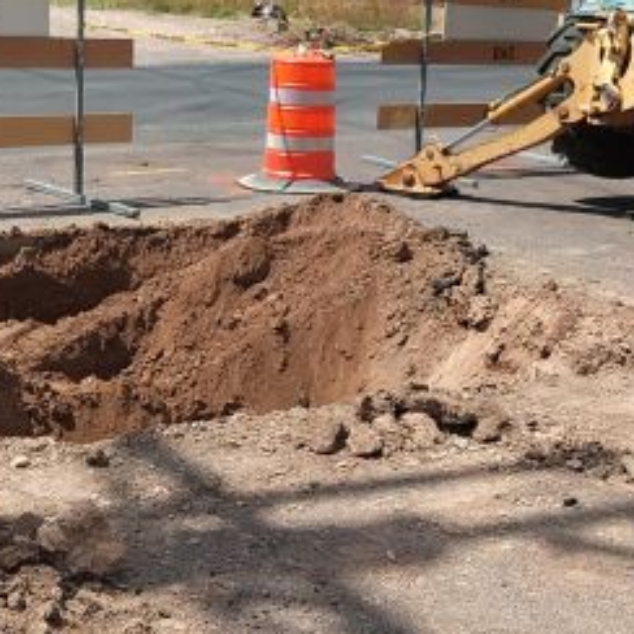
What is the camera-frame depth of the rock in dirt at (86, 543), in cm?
388.9
